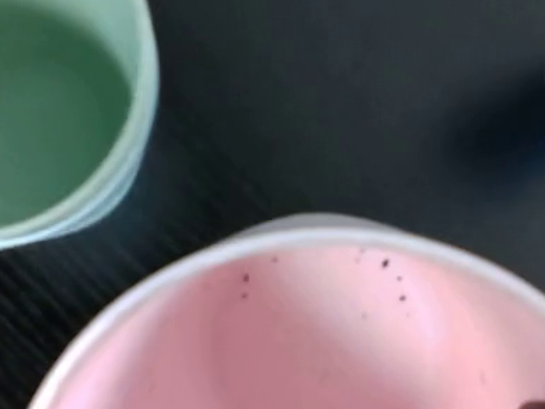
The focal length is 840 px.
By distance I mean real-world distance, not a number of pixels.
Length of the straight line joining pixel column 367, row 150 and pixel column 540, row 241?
approx 6.8cm
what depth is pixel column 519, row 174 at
It's 29.3cm away.
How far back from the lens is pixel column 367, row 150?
Somewhere near 28.3cm.
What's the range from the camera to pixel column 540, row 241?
Roughly 29.4cm.
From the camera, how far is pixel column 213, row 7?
Roughly 28.3cm from the viewpoint.
